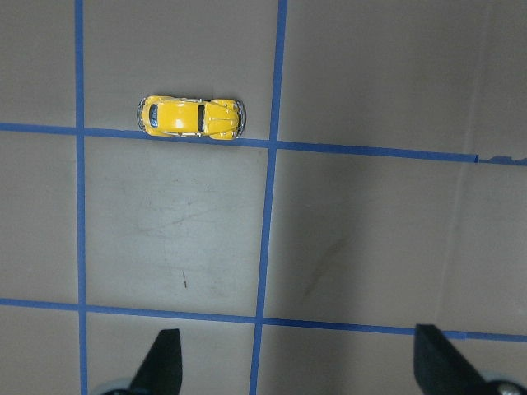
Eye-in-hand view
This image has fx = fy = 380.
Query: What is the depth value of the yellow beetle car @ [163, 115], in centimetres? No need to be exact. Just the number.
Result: 43
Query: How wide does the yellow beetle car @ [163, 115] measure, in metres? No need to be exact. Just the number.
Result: 0.04
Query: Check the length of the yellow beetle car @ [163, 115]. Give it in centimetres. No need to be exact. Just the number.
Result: 13
